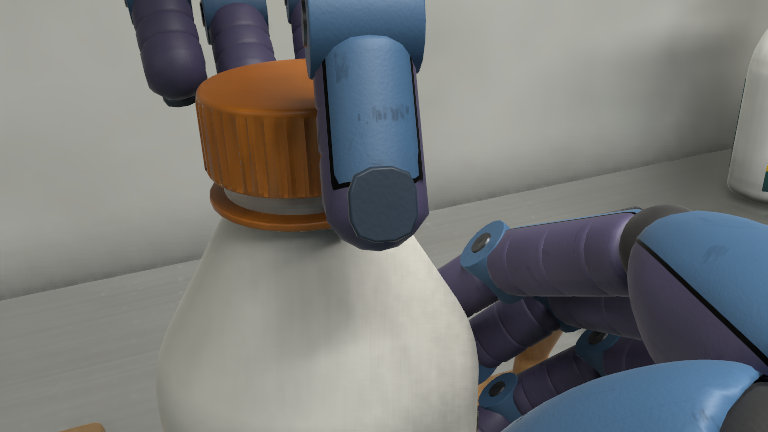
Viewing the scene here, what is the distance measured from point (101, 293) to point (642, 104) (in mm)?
441

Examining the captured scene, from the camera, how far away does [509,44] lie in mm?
524

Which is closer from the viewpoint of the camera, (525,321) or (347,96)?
(347,96)

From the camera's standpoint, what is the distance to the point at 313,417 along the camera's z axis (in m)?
0.129

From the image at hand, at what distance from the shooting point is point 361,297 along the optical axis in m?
0.133

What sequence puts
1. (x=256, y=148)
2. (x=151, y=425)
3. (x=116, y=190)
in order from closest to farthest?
(x=256, y=148) → (x=151, y=425) → (x=116, y=190)

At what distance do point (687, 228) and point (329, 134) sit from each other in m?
0.059

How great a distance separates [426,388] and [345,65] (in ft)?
0.218

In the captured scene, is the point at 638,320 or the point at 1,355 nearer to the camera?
the point at 638,320

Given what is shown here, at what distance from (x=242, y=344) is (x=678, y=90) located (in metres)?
0.560

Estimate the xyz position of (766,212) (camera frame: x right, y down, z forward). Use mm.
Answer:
(275, -3, 514)

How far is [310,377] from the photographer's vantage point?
0.130 m

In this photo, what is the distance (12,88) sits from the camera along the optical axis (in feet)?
1.345

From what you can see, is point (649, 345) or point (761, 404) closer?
point (761, 404)

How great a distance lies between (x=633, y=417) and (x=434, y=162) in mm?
458

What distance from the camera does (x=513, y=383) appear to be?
20.4cm

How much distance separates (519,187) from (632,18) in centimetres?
15.7

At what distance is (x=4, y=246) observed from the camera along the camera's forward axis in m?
0.442

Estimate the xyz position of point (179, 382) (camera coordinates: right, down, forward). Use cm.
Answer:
(-4.0, 3.3, 14.0)

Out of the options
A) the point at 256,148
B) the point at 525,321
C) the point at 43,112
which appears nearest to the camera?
the point at 256,148

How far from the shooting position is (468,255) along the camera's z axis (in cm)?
18.5

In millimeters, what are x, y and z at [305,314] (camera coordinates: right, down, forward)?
(-14, 18, 130)

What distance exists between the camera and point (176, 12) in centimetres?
15.9
